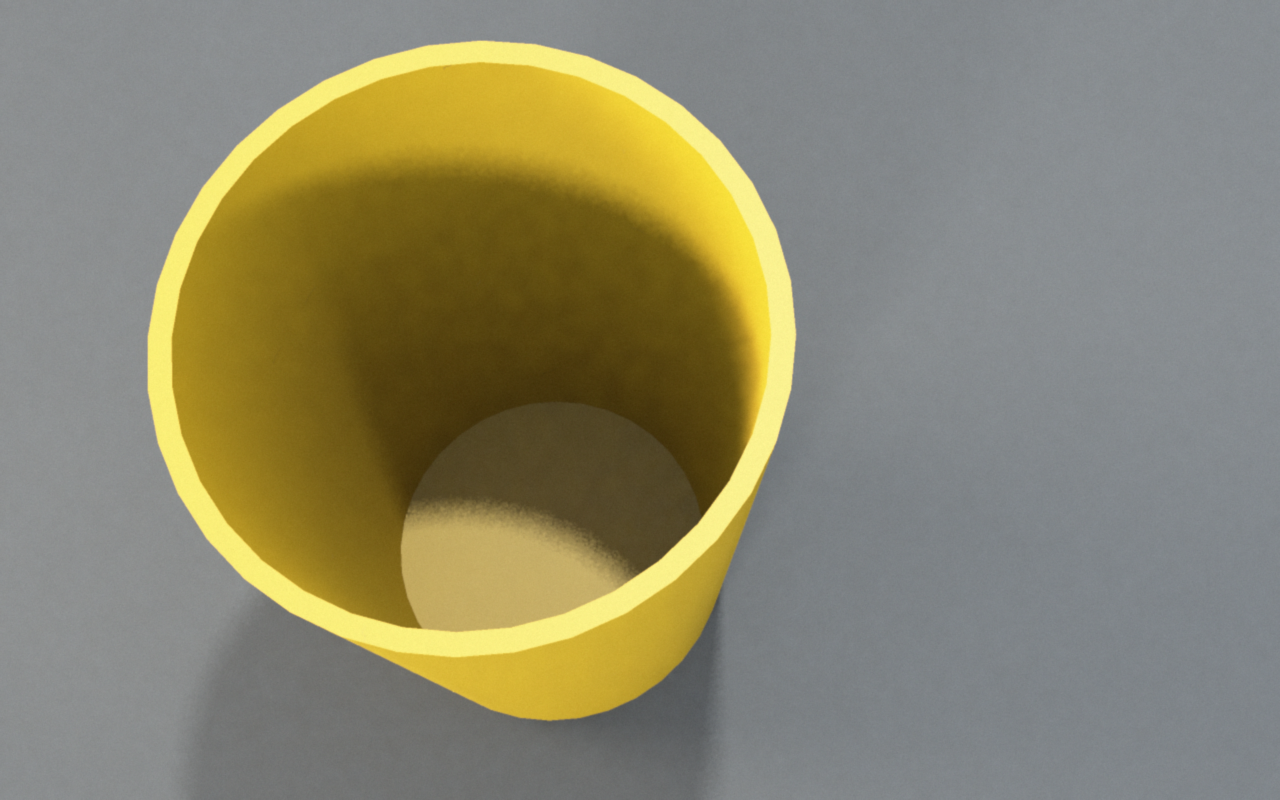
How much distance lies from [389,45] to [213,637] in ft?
0.366

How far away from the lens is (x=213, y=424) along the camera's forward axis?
1.008 ft

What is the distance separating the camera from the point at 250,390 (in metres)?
0.323

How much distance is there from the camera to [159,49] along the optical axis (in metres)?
0.431

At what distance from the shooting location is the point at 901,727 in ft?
1.260

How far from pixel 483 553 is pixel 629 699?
0.113 feet

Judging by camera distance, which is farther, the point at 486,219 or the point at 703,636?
the point at 703,636

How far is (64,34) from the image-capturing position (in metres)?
0.433

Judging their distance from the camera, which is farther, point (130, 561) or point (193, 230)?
point (130, 561)

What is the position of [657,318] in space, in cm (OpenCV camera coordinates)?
(0.3, -1.2, 35.5)

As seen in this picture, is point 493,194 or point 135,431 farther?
point 135,431

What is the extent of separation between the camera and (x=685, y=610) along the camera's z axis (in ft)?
1.063

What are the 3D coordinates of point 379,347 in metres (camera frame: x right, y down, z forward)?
(-0.040, -0.008, 0.360)

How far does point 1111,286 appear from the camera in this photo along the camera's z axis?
405mm

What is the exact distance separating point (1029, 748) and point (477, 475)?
10.1cm

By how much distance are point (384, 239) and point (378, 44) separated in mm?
100

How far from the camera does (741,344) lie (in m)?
0.320
